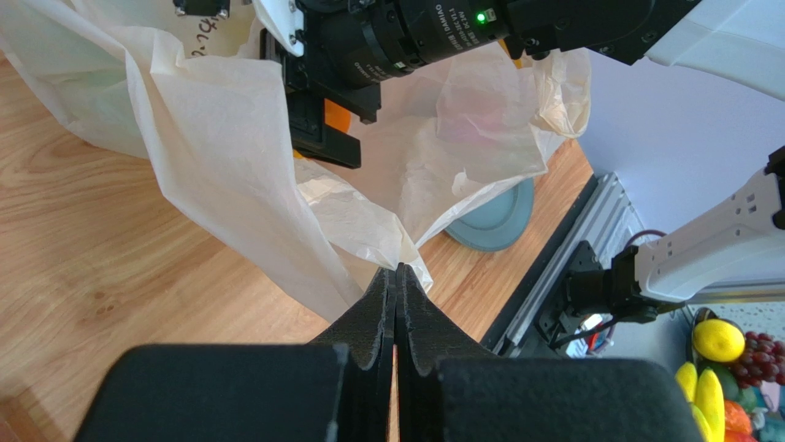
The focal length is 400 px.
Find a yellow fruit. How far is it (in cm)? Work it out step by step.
Position in the image: (718, 338)
Opposite edges: (719, 319), (719, 361)
Span in the image = 361 - 319 = 42 px
Actual span ≈ 7.9 cm
Distance = focal length × actual span / span in the image = 400 × 7.9 / 42 = 75.2 cm
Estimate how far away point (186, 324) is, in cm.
29.9
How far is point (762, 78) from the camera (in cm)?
19.5
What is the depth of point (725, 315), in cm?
83.9
